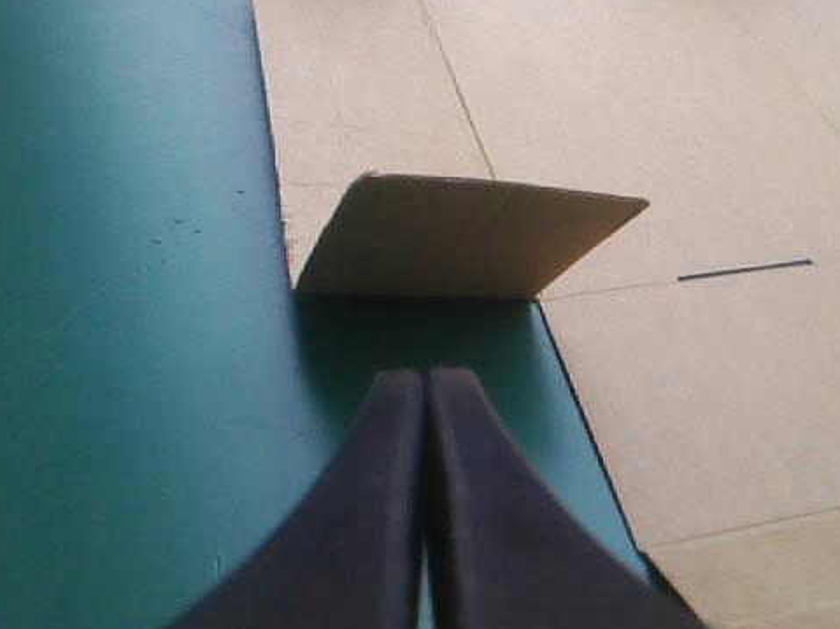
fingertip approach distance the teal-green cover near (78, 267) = 0.203 m
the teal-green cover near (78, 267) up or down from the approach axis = down
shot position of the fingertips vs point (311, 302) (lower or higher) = lower
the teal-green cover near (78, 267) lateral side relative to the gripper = left
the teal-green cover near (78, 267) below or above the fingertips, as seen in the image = above
